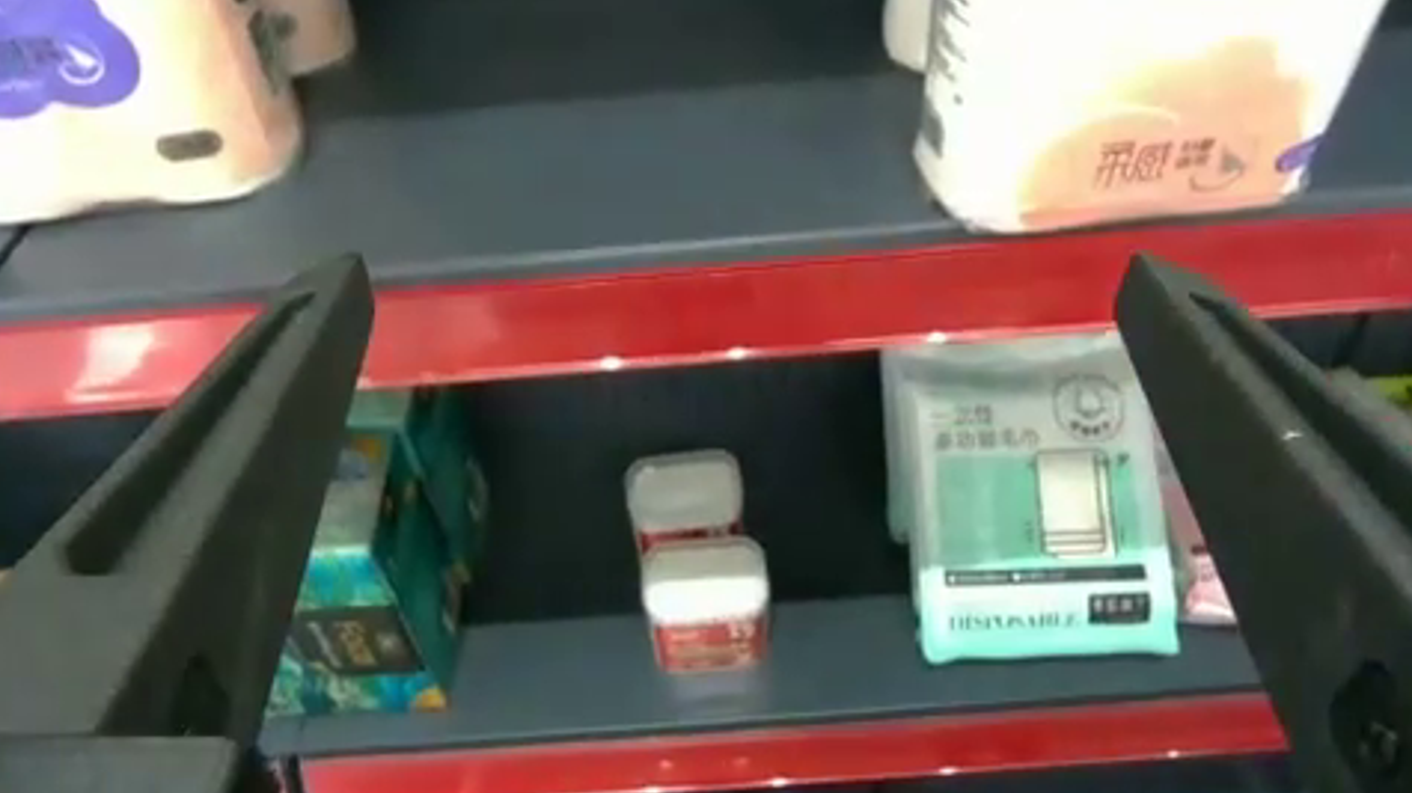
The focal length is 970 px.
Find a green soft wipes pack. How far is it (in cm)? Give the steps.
Location: (1038, 518)
Endpoints: (1021, 359), (1052, 655)
Size in pixels = √((1052 − 1021)² + (655 − 359)²) = 298 px
Real size ≈ 20.0 cm
Depth = focal length × real size ÷ size in pixels = 970 × 20.0 ÷ 298 = 65.1 cm
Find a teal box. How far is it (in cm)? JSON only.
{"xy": [370, 651], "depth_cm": 60.5}
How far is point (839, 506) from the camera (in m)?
0.763
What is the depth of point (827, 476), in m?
0.785
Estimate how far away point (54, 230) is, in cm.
43.4
